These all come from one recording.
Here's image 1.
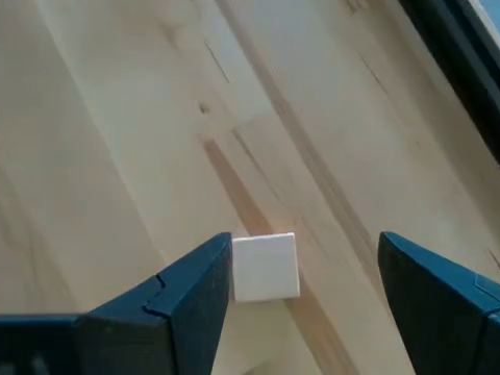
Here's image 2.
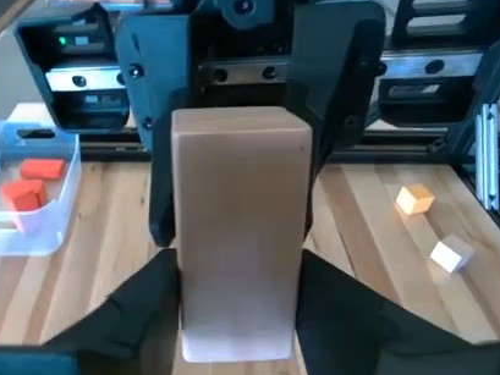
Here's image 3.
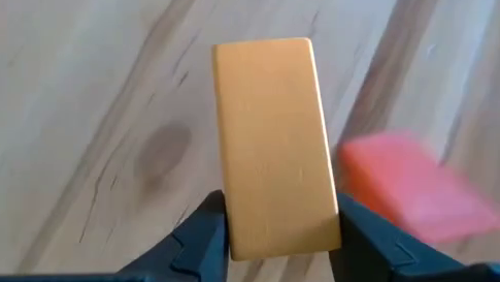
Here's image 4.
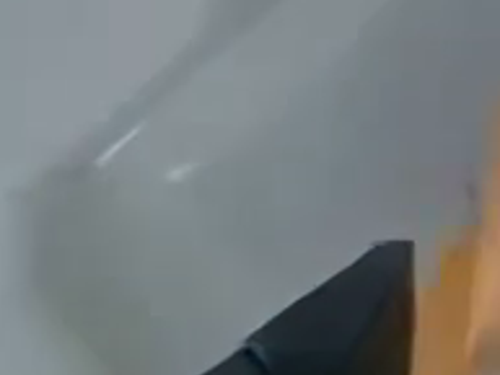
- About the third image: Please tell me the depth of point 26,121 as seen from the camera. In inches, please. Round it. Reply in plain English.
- Roughly 6 inches.
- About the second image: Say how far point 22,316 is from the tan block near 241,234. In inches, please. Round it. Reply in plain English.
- Approximately 16 inches.
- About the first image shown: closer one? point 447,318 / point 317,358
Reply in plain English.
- point 447,318
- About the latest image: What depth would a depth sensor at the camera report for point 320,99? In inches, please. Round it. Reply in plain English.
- Around 8 inches.
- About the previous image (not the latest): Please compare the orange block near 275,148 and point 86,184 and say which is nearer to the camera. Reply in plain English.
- That's the orange block near 275,148.
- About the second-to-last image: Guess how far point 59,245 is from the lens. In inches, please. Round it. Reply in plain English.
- Roughly 5 inches from the viewpoint.
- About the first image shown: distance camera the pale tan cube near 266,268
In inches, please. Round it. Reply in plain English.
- Roughly 7 inches.
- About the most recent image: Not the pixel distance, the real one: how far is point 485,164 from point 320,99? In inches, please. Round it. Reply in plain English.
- That's roughly 2 inches.
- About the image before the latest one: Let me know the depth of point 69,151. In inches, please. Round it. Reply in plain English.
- Estimated at 5 inches.
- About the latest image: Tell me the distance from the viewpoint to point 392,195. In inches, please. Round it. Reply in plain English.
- Around 8 inches.
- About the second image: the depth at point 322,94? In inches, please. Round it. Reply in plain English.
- The depth is 6 inches.
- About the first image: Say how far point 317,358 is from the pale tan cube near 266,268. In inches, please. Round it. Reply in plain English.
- Straight line: 2 inches.
